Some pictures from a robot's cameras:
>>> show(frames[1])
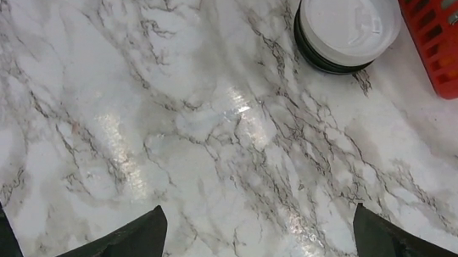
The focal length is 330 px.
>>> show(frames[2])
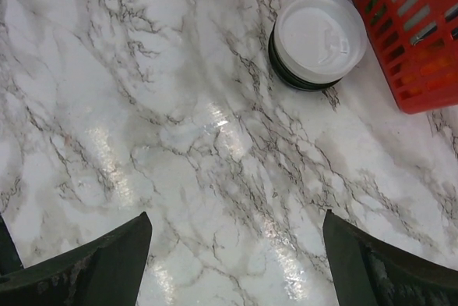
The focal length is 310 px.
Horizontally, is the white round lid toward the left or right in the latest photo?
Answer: right
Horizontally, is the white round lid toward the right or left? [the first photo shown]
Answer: right
